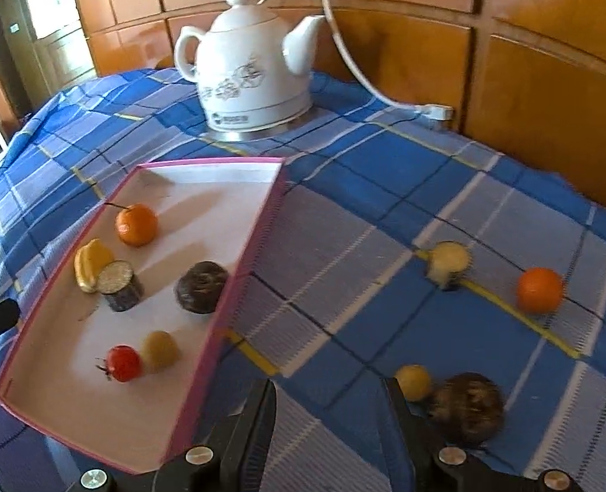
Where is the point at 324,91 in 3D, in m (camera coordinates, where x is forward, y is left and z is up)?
(0.534, -0.031, 0.248)

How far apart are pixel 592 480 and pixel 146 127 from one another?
66.4cm

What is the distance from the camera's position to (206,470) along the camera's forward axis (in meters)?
0.067

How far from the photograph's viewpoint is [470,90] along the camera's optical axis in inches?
15.63

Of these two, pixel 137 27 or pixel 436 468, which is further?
pixel 137 27

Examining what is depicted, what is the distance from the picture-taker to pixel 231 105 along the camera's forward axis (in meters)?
0.411

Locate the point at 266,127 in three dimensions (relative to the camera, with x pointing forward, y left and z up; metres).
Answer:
(0.437, 0.047, 0.151)

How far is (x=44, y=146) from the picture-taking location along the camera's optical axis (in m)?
0.632

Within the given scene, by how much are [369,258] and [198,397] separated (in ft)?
0.554

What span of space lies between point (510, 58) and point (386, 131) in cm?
18.4

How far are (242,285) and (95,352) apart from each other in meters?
0.134

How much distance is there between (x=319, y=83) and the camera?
1.801ft

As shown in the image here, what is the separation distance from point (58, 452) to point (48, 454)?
0.046 feet

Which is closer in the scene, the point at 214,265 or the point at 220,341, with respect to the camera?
the point at 220,341

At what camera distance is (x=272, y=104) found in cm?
41.6

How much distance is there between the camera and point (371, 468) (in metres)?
0.175

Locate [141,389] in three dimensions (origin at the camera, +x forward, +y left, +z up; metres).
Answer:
(0.219, 0.115, -0.097)

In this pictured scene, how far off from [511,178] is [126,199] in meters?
0.430

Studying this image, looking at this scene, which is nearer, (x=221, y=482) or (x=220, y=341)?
(x=221, y=482)

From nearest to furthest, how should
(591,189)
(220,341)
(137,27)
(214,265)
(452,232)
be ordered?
(220,341), (214,265), (452,232), (591,189), (137,27)

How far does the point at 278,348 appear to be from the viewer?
237 mm

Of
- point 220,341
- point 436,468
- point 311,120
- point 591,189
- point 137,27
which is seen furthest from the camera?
point 137,27

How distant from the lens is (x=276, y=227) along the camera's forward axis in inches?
12.58
